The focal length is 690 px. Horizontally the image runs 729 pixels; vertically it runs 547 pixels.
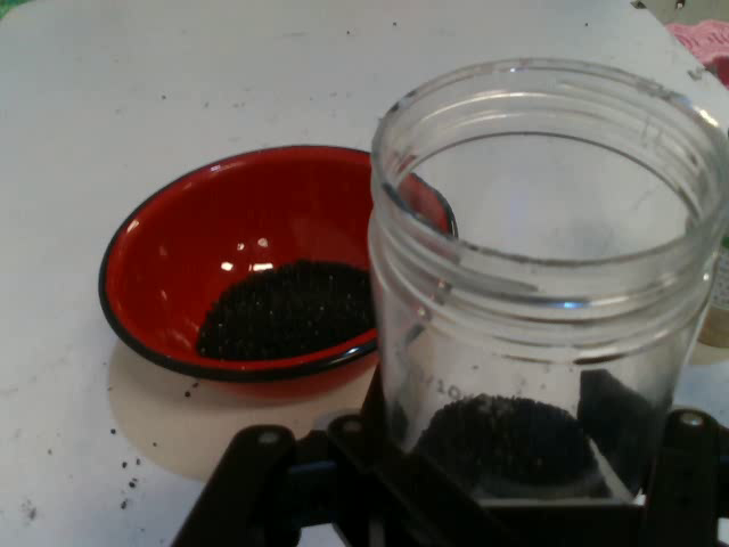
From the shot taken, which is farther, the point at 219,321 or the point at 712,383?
the point at 219,321

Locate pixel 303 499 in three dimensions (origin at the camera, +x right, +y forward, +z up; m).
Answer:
(-0.012, 0.133, -0.044)

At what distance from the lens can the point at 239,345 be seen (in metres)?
0.332

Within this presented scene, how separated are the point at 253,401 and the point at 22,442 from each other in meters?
0.105

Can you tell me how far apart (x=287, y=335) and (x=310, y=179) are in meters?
0.085

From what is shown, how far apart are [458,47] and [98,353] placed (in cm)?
37.4

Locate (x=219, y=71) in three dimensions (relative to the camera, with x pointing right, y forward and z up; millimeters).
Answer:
(-121, 575, 168)

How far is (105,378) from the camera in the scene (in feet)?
1.111

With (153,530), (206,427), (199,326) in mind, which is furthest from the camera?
(199,326)

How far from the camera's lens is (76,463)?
30.4 centimetres

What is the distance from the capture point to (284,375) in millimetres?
249

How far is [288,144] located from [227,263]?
0.464 feet

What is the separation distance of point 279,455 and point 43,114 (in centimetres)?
50.5

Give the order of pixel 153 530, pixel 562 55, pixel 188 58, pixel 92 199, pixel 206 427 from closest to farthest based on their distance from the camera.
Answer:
pixel 153 530, pixel 206 427, pixel 92 199, pixel 562 55, pixel 188 58

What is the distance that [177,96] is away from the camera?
0.548 meters

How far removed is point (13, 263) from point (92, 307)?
73 mm

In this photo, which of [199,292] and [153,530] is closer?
[153,530]

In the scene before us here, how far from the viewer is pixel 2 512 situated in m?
0.290

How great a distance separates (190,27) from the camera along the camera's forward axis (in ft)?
2.119

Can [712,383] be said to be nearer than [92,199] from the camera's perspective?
Yes

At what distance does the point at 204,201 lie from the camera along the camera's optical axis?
1.161 ft

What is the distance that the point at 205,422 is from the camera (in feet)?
1.029

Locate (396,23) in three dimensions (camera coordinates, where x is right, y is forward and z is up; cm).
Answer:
(2.8, 61.0, 22.0)
